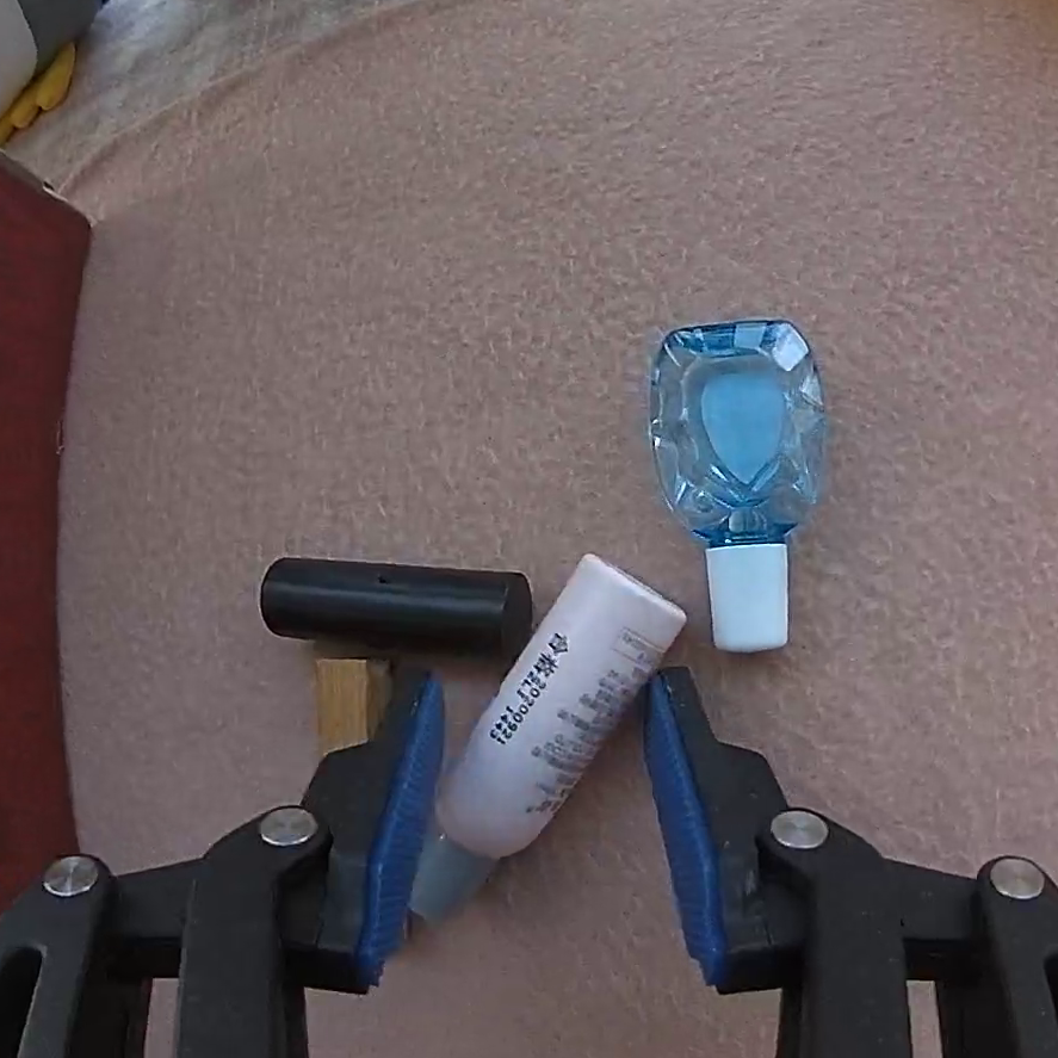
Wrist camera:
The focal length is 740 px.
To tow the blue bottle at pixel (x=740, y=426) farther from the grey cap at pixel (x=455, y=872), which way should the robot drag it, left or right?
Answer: right
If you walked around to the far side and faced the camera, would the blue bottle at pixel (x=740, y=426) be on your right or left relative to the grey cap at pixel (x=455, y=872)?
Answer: left
